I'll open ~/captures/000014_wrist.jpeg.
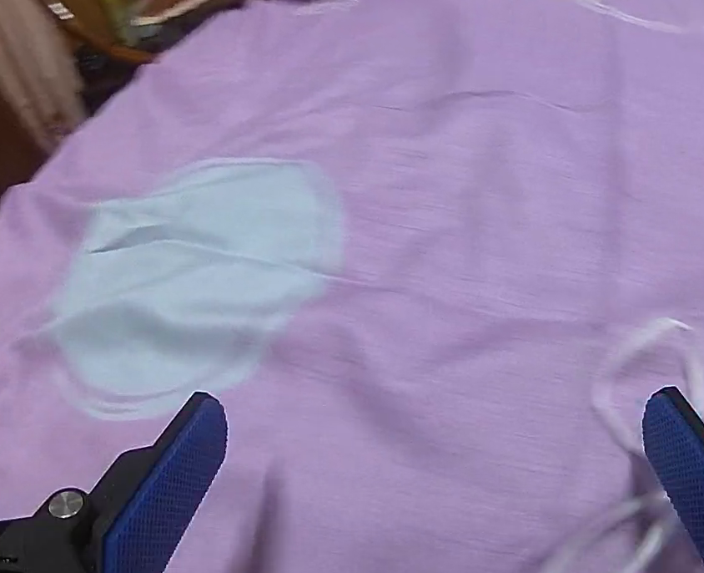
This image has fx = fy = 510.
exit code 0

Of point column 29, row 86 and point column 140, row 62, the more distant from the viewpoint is point column 29, row 86.
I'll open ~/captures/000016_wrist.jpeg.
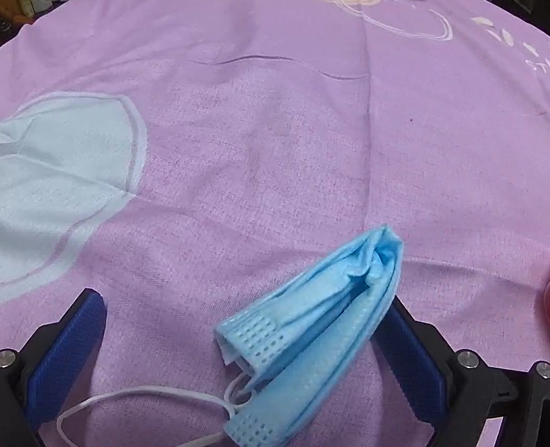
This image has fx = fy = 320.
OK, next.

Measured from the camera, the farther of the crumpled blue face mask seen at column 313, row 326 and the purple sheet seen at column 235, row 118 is the purple sheet.
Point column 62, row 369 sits 0.068 metres from the camera.
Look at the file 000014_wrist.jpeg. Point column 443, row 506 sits 0.131 metres from the camera.
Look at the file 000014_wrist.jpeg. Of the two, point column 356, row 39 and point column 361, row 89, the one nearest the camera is point column 361, row 89.
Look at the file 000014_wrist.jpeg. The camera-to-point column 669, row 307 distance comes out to 0.148 metres.
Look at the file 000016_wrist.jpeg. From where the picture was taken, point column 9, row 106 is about 0.162 metres away.
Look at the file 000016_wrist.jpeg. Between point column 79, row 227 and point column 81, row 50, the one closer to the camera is point column 79, row 227.
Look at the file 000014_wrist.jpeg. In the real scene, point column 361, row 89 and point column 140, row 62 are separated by 0.692 metres, point to point.
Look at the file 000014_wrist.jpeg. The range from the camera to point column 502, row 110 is 0.240 metres.
